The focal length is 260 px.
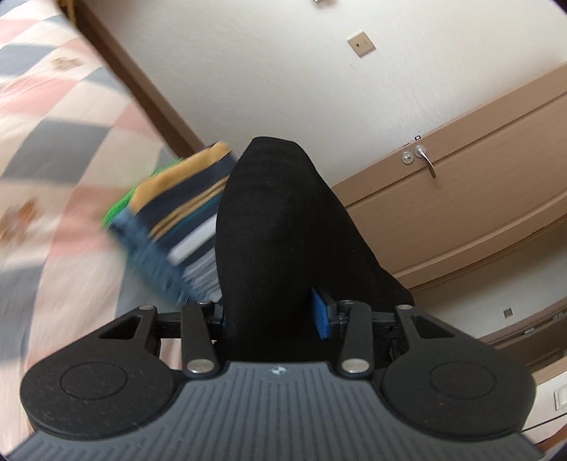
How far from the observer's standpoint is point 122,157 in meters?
0.415

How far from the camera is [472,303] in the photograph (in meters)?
1.420

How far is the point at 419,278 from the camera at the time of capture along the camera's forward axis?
1329 mm

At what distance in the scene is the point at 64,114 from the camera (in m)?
0.318

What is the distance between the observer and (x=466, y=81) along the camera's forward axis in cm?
81.7

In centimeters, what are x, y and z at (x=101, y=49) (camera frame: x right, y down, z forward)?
(-111.2, -110.1, 109.3)

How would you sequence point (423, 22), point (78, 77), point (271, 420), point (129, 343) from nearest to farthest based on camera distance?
point (271, 420) → point (129, 343) → point (78, 77) → point (423, 22)

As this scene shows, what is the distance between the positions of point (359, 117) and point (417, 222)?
57.5 cm

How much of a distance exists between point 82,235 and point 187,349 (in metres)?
0.368

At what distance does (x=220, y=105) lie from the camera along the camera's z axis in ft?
4.083

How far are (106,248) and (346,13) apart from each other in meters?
1.193

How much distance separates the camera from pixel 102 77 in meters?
0.427

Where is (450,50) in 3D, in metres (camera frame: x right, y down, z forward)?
(0.745, -0.757, 0.772)

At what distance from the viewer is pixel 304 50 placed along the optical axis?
98.1cm

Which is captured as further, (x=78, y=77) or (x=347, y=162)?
(x=347, y=162)

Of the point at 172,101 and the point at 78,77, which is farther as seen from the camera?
the point at 172,101

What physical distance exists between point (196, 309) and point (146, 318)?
20mm

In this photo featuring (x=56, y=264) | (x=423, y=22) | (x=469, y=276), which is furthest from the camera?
(x=469, y=276)

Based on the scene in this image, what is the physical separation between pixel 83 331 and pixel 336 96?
3.944 ft

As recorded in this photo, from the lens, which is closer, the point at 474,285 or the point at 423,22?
the point at 423,22

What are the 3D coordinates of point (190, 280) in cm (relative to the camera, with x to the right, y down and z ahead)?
(-12.6, 7.9, 35.9)

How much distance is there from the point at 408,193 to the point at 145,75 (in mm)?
1571

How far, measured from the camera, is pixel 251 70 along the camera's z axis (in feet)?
3.601
